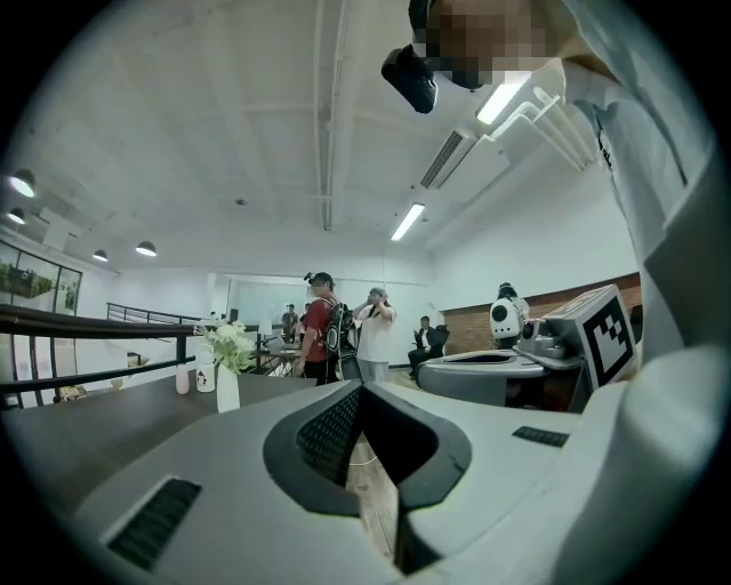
What's the as-the-crow-flies distance from the vase seen at (229, 390) to the spot at pixel (374, 207)?
Roughly 3.70 meters
how far is the spot at pixel (276, 320) from the spot at pixel (428, 240) in real life
Roughly 4.88 meters
Find the distance between the vase seen at (229, 390) and the camera.
Roughly 0.42 meters
Tell me the distance between the camera and the spot at pixel (428, 240).
Roughly 4.35 meters
How far does the camera sit from the spot at pixel (276, 320)?
Roughly 4.74 meters
Need to know the nearer one: the spot at pixel (435, 318) or the spot at pixel (506, 375).
The spot at pixel (506, 375)
I wonder if the spot at pixel (313, 237) is further away from the camera than the spot at pixel (374, 207).
Yes
Does the spot at pixel (273, 197) fall at a range of less than 6 meters from the camera?
Yes
